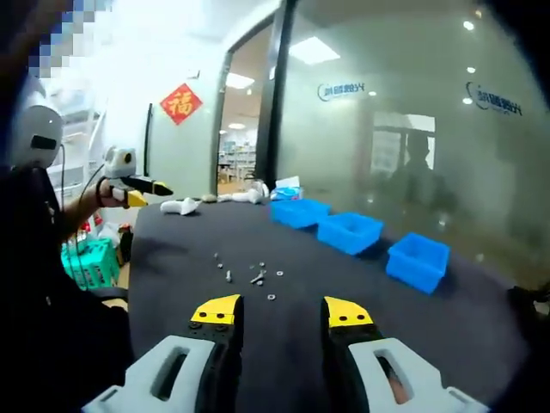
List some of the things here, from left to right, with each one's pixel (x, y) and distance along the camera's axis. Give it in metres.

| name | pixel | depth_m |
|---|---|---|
| blue plastic bin | [301, 213] | 0.489 |
| blue plastic bin | [351, 233] | 0.359 |
| blue plastic bin | [418, 261] | 0.243 |

